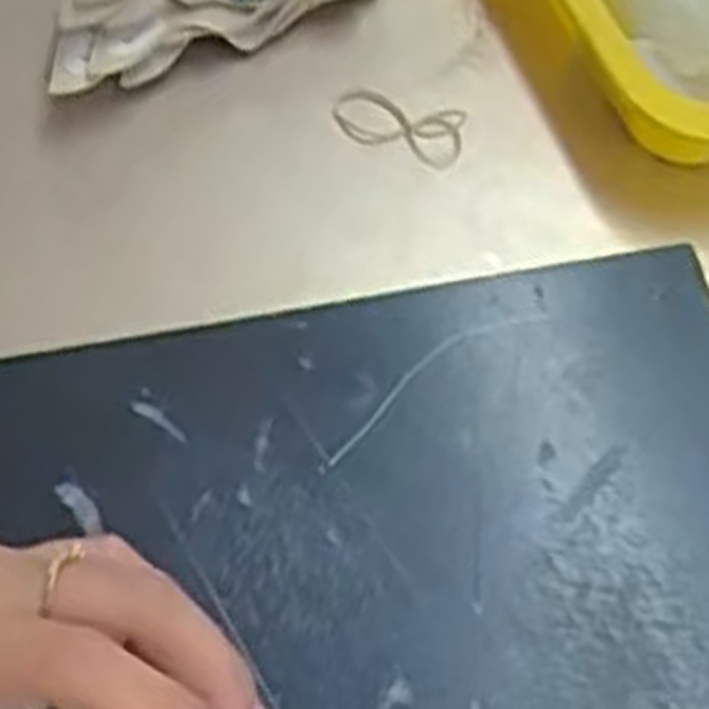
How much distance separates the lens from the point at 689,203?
1.699 ft

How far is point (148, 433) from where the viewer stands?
39.7cm

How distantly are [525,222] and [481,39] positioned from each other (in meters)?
0.102

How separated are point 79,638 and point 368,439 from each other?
0.127 meters

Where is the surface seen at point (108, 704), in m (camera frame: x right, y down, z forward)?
(-0.051, 0.073, 0.285)

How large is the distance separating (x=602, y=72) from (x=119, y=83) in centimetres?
17.8

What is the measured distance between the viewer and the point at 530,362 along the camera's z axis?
1.345 feet

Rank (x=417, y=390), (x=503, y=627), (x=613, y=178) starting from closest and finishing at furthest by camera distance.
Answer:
(x=503, y=627) → (x=417, y=390) → (x=613, y=178)

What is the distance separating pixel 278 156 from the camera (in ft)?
1.592

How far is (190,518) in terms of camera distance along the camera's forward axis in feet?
1.258

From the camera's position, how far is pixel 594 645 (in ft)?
1.186

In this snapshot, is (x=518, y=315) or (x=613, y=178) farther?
(x=613, y=178)

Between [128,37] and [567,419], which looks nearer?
[567,419]

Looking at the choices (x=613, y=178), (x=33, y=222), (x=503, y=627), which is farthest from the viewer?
(x=613, y=178)

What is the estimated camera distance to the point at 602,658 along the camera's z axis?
36.0 cm

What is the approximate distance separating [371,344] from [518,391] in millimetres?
49

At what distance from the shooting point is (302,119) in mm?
493

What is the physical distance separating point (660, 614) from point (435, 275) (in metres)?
0.133

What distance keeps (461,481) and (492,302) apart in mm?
67

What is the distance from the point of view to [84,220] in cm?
46.3

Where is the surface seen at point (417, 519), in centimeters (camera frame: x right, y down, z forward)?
(1.8, 4.7, 38.1)

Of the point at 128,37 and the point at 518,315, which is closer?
the point at 518,315

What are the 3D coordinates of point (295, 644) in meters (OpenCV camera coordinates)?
(-0.016, 0.078, 0.362)
